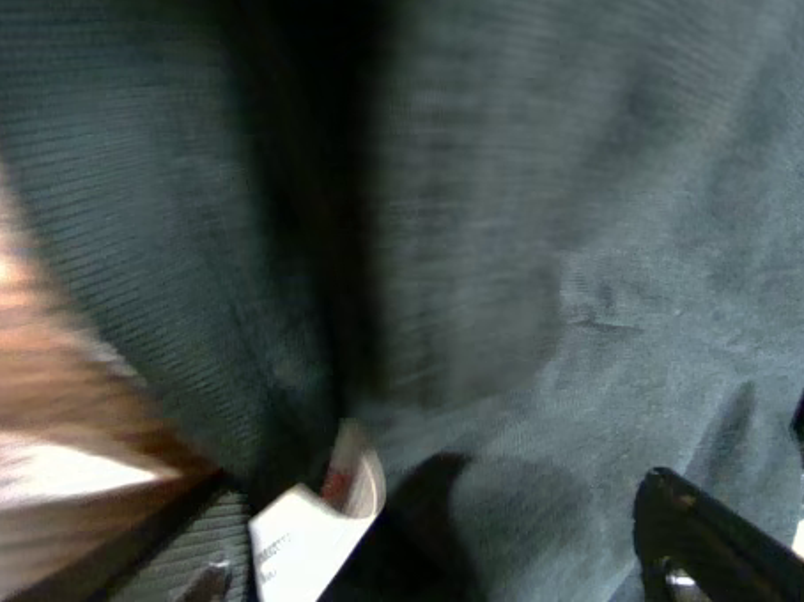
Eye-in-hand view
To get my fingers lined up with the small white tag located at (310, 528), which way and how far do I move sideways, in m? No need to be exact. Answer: 0.02 to the left
